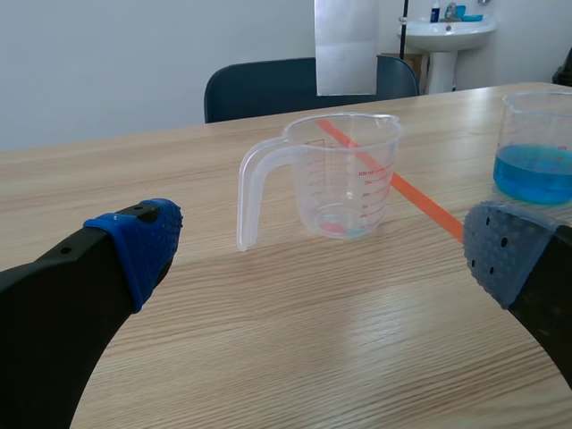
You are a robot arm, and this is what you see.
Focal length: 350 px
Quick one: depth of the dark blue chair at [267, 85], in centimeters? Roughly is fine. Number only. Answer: 67
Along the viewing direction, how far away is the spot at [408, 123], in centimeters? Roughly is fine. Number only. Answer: 57
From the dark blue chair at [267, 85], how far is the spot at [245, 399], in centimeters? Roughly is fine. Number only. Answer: 60
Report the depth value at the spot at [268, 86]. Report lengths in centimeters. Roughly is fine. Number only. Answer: 67
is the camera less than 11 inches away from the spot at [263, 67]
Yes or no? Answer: no
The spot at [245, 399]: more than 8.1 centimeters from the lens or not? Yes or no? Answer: yes
